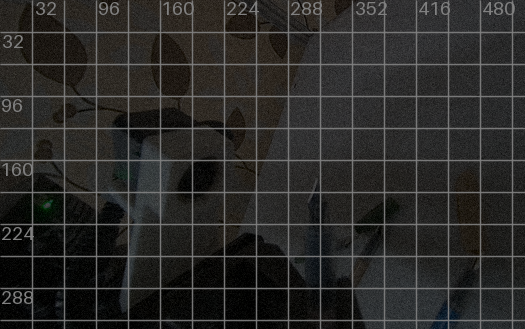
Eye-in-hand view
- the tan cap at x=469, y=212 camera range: 180 millimetres
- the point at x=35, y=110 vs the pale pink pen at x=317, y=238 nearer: the pale pink pen at x=317, y=238
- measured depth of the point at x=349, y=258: 301 millimetres
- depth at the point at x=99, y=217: 184 millimetres
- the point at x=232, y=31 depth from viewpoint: 735 millimetres
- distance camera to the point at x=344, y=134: 393 millimetres
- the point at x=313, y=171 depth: 443 millimetres
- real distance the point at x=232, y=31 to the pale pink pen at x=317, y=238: 747 millimetres
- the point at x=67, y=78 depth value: 645 millimetres
